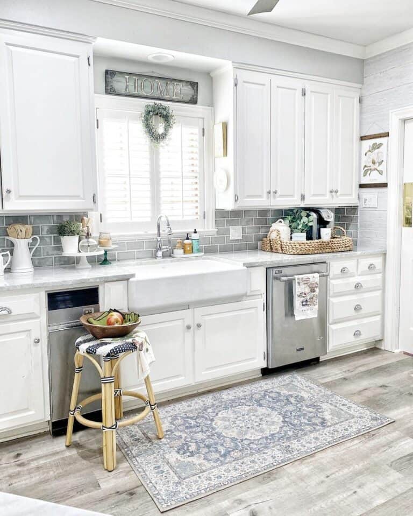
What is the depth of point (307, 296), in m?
3.564
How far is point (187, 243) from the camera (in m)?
3.719
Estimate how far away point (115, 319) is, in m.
2.514
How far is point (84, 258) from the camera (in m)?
3.143
